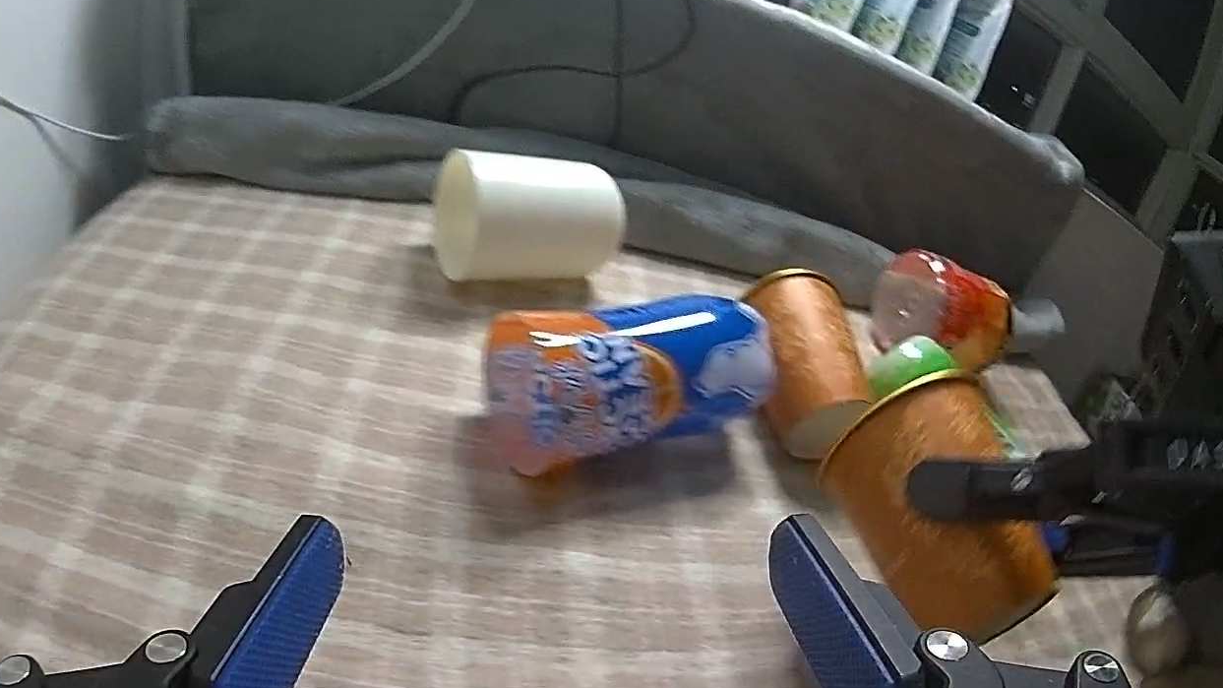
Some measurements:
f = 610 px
> Grasp planning: width of the white cup, in cm? Roughly is fine. Tell me briefly.
Probably around 7 cm.
> Give an estimate of the overall length of the white cup. (Unit: cm) Roughly is fine. Tell me briefly.
around 11 cm
> What's the distance to the white cup from the camera position, in cm? Roughly is fine. Tell me briefly.
Depth: 31 cm.
